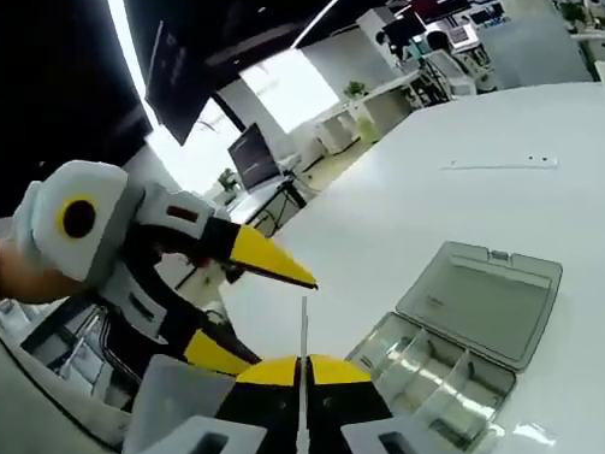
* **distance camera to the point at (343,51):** 4.79 m.
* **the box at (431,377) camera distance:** 0.20 m.
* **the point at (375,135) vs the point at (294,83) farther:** The point at (294,83).
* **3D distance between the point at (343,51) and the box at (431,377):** 6.28 m.
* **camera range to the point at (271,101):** 4.58 m.
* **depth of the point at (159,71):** 0.71 m.
